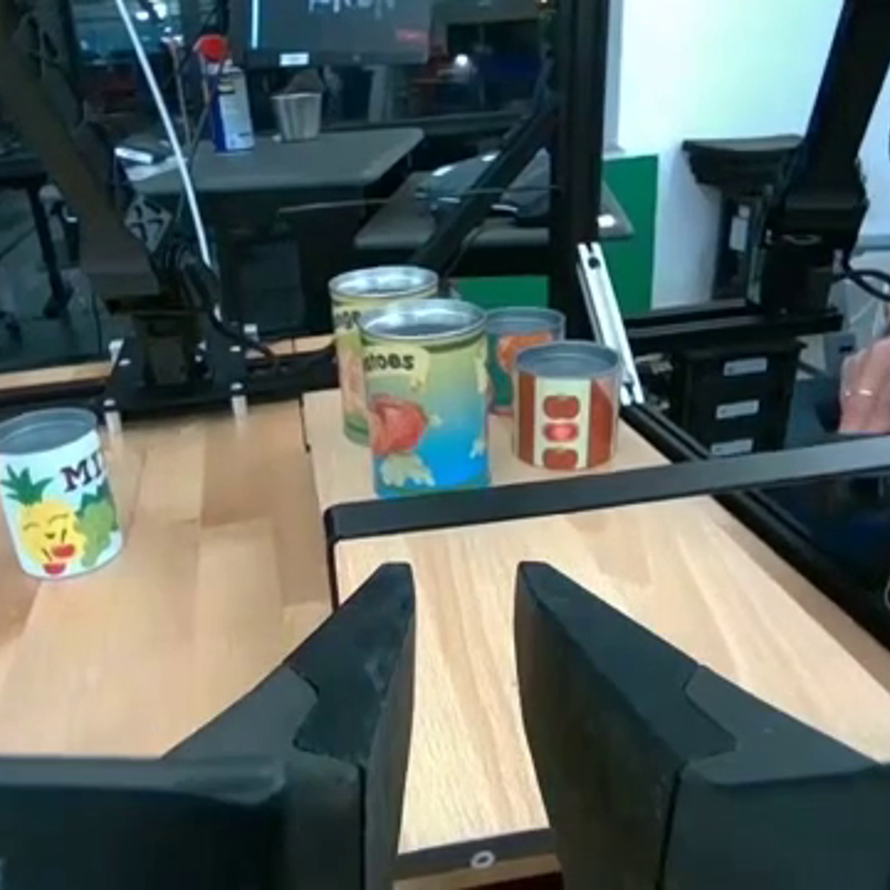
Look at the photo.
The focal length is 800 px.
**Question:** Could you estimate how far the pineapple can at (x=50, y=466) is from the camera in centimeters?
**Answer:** 45.2

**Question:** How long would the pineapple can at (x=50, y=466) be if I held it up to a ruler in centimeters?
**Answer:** 10.1

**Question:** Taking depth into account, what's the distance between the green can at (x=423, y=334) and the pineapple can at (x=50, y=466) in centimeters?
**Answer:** 22.5

